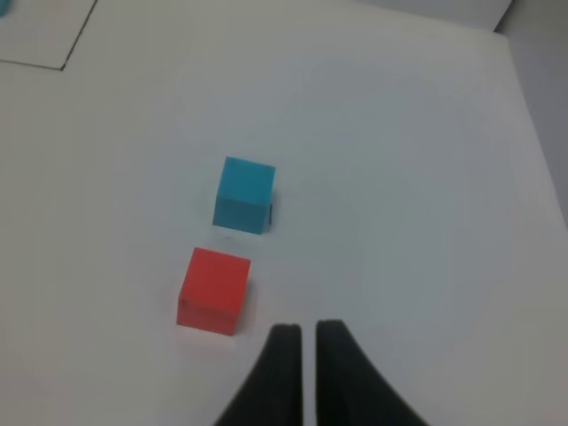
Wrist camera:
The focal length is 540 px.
For the log: distance between point x=540, y=316 and the blue cube at pixel x=244, y=194?
0.26 metres.

How far is the blue cube at pixel x=244, y=194 from me, looking through this camera?
0.41 metres.

How far is point x=256, y=397 from point x=15, y=101?
0.47 metres.

So how far away from us is point x=256, y=397 in this picture?
0.09 metres.

